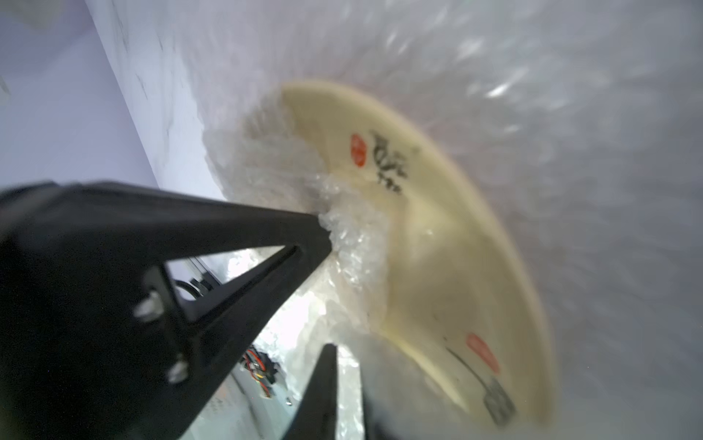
* **lateral correction for the crinkled bubble wrap at column 555, row 92:** right
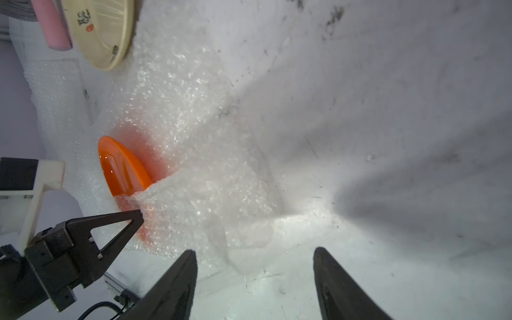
* **lateral correction for the pink handle at column 47, row 14:** left
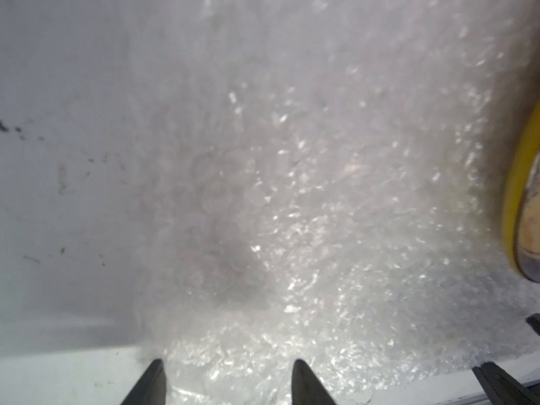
* **lateral correction for the bubble wrap at column 326, row 122:** right
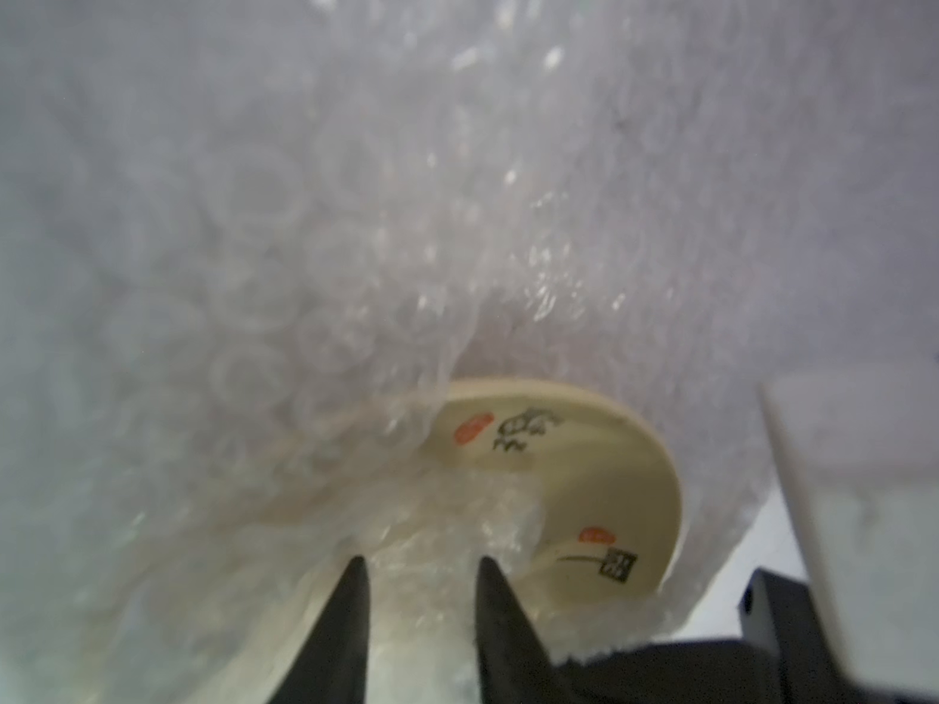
* **lateral correction for the bubble wrap at column 557, row 138:** right
